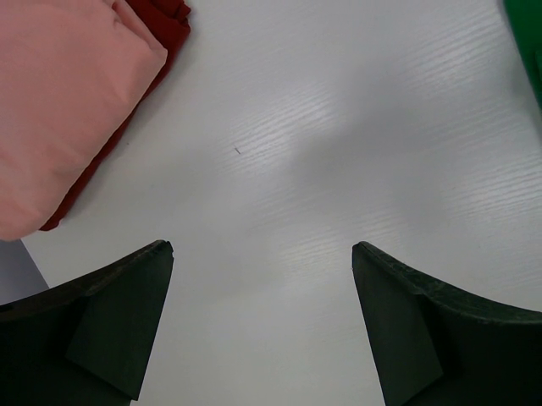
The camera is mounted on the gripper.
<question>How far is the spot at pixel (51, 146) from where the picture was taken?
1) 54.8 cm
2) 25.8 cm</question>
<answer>2</answer>
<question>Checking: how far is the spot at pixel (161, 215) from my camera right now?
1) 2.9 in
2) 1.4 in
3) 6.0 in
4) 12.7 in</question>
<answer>4</answer>
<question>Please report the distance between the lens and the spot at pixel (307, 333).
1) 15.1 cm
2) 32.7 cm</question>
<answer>2</answer>
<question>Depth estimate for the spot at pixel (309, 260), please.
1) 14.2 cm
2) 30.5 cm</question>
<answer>2</answer>
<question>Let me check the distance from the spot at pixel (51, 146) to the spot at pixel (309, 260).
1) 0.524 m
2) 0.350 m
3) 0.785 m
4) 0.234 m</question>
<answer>4</answer>
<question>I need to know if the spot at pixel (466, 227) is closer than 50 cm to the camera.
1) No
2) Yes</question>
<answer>2</answer>
